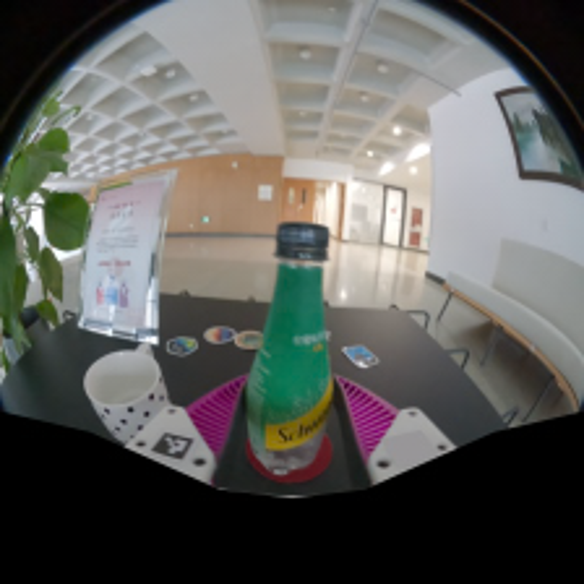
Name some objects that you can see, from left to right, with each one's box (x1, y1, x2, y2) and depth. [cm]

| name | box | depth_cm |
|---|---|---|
| white polka dot mug | [83, 344, 169, 443] | 19.6 |
| round colorful sticker | [203, 326, 235, 344] | 41.2 |
| round colorful sticker | [235, 331, 263, 349] | 40.7 |
| red round coaster | [245, 435, 334, 482] | 18.1 |
| blue sticker | [342, 344, 378, 368] | 37.8 |

